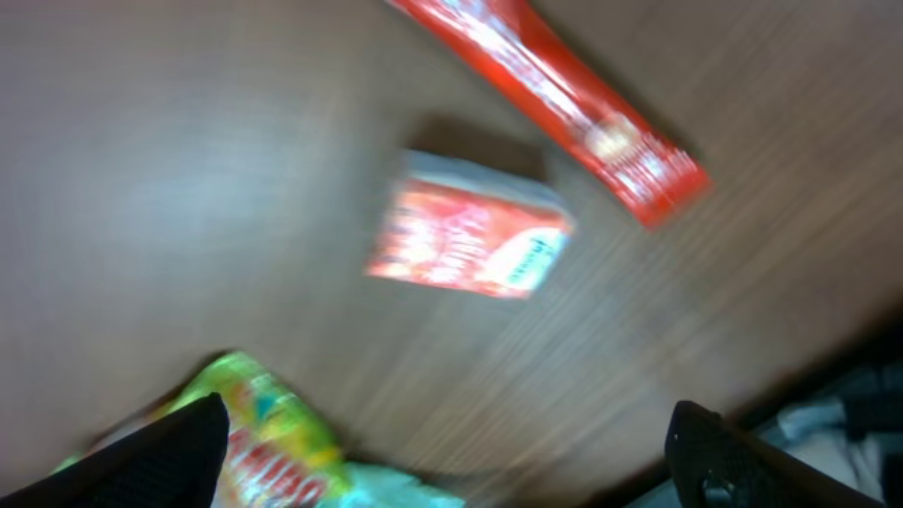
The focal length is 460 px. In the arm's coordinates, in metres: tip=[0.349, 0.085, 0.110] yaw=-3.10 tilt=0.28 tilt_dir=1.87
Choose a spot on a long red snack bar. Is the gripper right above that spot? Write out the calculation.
Long red snack bar: pixel (494, 30)
Where the gripper would land: (429, 179)
Error right in the image ≈ 0.023 m
Error up in the image ≈ 0.048 m
Image right, in the arm's axes = (cos(yaw), sin(yaw)) = (cos(-3.10), sin(-3.10)) = (-0.999, -0.042)
Image up, in the arm's axes = (-sin(yaw), cos(yaw)) = (0.042, -0.999)
Move = error right × image right + error up × image up = 0.023 × (-0.999, -0.042) + 0.048 × (0.042, -0.999) = (-0.021, -0.049) m
New position = tip + move = (0.349, 0.085) + (-0.021, -0.049) = (0.328, 0.036) m
Length of the move = √((-0.021)² + (-0.049)²) = 0.053 m
Lined up (within 0.02 m)? 0.053 ≥ 0.02, so no
